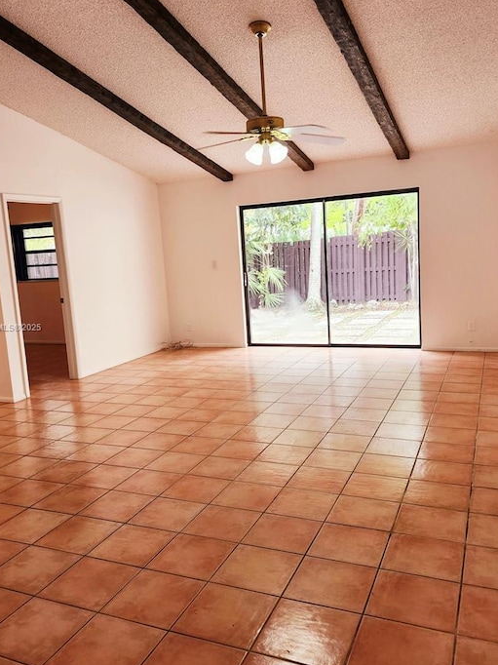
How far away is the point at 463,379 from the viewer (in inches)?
210

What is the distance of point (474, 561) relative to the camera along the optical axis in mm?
2376

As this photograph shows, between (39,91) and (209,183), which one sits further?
(209,183)

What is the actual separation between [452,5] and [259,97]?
6.41ft

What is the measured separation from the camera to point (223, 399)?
5105mm

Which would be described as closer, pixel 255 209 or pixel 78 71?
pixel 78 71

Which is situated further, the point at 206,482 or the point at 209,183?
the point at 209,183

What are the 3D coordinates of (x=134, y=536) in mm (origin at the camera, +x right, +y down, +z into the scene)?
(-554, 983, 2702)

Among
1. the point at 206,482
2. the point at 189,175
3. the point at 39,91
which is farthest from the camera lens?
the point at 189,175

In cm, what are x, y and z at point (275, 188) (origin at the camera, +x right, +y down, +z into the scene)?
(34, -186, 732)

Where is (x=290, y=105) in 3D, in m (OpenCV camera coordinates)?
(0.39, -2.10, 5.24)

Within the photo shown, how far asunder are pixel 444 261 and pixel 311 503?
4.51 meters

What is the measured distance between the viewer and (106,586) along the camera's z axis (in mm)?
2308

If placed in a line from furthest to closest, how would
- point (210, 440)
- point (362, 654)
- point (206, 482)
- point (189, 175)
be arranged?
point (189, 175) → point (210, 440) → point (206, 482) → point (362, 654)

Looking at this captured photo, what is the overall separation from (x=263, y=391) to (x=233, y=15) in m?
3.10

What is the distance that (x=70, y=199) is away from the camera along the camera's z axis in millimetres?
6147

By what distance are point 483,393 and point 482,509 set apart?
221 centimetres

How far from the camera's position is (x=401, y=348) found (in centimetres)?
706

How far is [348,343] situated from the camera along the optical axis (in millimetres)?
7381

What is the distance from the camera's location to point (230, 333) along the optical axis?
787 cm

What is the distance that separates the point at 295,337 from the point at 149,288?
211cm

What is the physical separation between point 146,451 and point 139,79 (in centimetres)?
314

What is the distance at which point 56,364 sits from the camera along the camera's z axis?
288 inches
